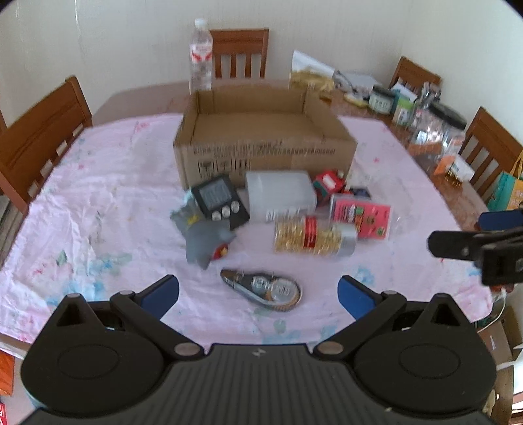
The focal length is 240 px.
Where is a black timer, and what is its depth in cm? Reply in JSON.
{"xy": [216, 196], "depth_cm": 29.1}
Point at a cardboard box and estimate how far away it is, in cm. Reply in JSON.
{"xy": [233, 130], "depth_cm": 43.1}
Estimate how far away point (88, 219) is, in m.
0.284
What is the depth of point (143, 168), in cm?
36.0
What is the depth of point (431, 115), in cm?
36.0
